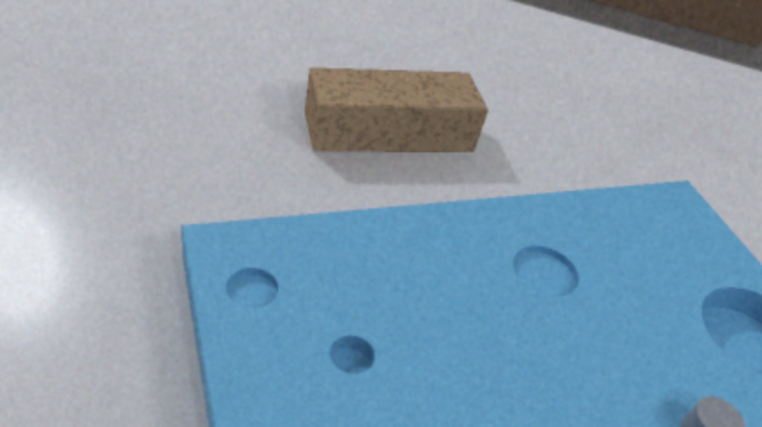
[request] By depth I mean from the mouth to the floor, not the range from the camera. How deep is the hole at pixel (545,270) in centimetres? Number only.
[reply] 0.3
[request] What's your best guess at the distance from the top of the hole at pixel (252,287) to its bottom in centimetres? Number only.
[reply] 0.4
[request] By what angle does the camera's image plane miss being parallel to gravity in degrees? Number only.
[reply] 42
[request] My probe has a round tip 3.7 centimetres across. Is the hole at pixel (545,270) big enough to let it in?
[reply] no
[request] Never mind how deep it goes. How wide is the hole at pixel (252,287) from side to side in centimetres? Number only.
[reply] 1.6
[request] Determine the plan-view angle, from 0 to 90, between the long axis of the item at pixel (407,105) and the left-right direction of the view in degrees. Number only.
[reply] 12
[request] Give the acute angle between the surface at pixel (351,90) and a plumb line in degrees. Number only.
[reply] 90
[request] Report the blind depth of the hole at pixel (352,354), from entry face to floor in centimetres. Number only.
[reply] 0.7
